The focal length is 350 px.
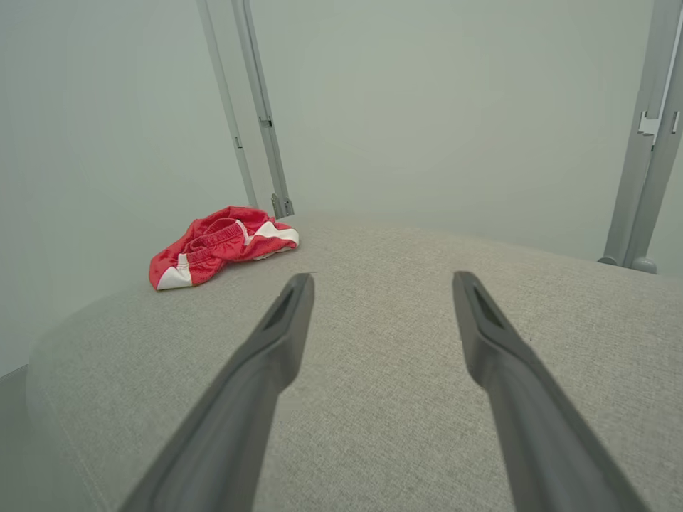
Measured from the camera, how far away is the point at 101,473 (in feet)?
0.930

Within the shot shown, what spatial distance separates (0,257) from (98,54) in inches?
19.94

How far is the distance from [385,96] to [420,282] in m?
0.614

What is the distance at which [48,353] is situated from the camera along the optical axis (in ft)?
1.421

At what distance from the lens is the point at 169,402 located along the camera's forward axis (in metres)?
0.315

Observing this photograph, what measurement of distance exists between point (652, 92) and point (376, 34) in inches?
22.05

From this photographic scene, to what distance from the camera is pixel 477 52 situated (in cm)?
66.3

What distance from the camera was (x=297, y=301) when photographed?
98 millimetres

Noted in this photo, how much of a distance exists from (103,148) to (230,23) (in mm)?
498

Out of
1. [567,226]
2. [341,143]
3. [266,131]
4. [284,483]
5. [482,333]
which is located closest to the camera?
[482,333]

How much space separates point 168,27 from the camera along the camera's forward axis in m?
0.919

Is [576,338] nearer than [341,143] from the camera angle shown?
Yes

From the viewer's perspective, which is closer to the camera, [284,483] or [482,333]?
[482,333]

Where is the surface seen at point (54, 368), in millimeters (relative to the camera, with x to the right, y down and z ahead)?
(-321, 126, 407)

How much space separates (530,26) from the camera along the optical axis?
0.583 meters

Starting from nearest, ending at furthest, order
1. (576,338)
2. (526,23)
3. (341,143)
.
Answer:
(576,338), (526,23), (341,143)

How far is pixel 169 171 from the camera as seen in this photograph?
1.005 m

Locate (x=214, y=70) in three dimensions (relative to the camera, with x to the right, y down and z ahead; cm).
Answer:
(-36.4, -53.4, 102.8)

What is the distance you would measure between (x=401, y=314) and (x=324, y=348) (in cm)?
8.3

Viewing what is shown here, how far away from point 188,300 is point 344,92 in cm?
70.8

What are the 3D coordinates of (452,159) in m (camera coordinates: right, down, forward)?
(0.254, -0.221, 0.790)

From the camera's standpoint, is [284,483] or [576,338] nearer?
[284,483]

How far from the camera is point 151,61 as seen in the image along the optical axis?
2.985ft
